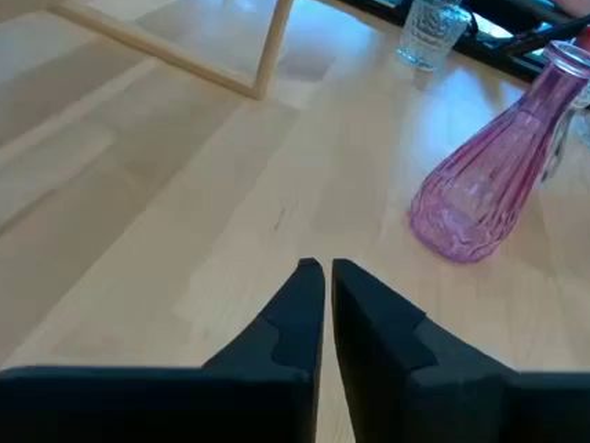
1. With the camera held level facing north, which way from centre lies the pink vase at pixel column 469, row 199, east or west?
East
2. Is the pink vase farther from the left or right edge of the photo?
Left
